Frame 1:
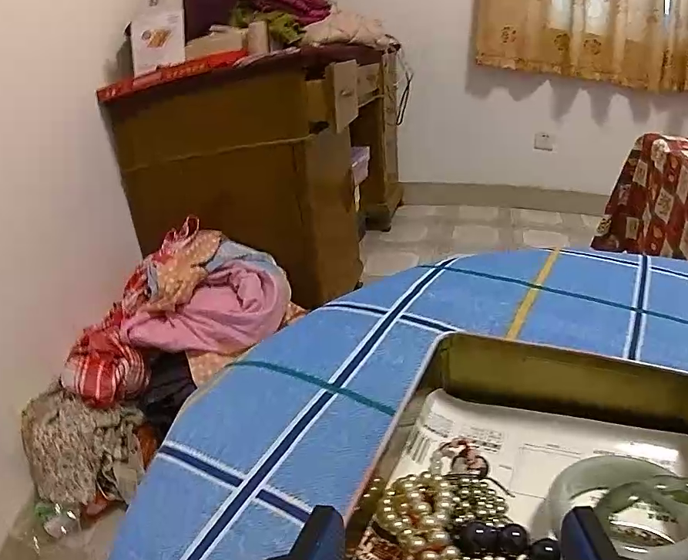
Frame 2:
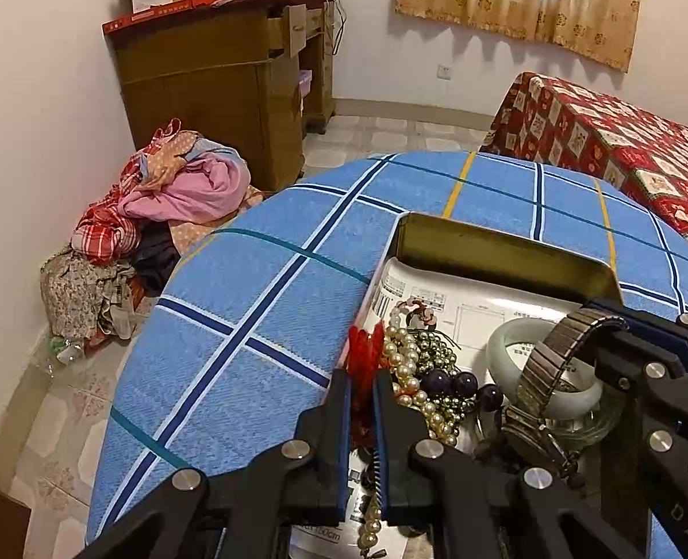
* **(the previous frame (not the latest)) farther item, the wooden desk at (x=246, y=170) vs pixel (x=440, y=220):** Pixel (x=440, y=220).
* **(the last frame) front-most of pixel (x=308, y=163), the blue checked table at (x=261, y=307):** The blue checked table at (x=261, y=307).
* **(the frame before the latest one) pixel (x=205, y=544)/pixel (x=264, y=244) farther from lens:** Pixel (x=264, y=244).
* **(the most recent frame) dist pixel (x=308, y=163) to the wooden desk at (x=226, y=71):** 729 mm.
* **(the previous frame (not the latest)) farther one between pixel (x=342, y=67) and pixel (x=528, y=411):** Pixel (x=342, y=67).
